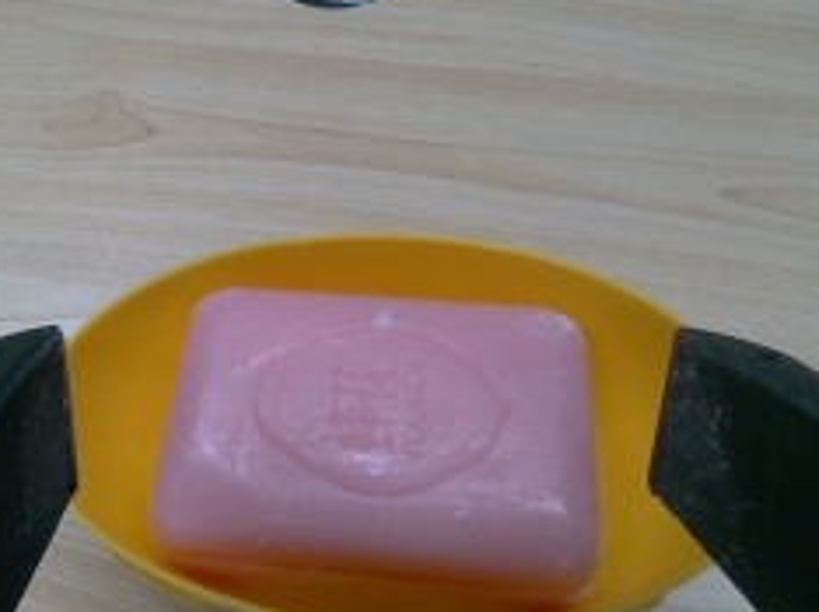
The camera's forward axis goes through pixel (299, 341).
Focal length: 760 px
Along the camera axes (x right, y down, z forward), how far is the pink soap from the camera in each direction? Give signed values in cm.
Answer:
(1.3, 1.7, 13.3)
